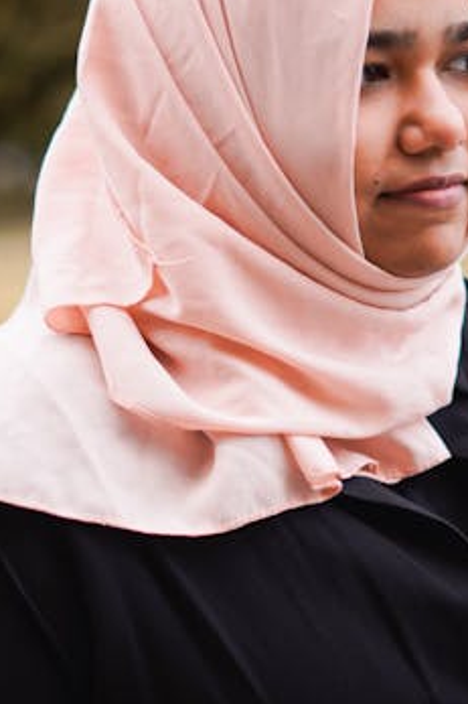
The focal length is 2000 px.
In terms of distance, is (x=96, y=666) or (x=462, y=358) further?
(x=462, y=358)

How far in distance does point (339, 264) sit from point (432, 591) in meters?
0.30

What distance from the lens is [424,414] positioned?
6.06 ft

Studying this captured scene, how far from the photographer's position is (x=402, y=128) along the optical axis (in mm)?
1749

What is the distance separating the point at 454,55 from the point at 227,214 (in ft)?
0.81

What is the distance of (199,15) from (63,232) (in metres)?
0.24

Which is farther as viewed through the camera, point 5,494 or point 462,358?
point 462,358

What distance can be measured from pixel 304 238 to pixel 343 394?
0.14 meters

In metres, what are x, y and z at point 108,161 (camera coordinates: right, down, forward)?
(-0.11, -0.17, 1.85)

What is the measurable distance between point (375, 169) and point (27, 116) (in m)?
7.47

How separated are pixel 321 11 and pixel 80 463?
1.43 feet

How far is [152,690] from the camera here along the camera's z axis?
5.37ft

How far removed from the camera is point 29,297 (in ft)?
6.05

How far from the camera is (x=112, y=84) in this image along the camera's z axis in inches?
73.8

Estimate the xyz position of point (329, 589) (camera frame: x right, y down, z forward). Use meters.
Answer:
(0.08, 0.20, 1.70)

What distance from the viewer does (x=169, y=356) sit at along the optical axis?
5.78ft

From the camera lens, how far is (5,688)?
1606 mm

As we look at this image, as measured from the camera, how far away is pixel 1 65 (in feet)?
29.3

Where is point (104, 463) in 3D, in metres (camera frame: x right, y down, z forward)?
(-0.11, 0.09, 1.67)

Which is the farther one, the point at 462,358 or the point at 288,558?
the point at 462,358

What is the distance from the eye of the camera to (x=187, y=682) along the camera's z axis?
1641mm
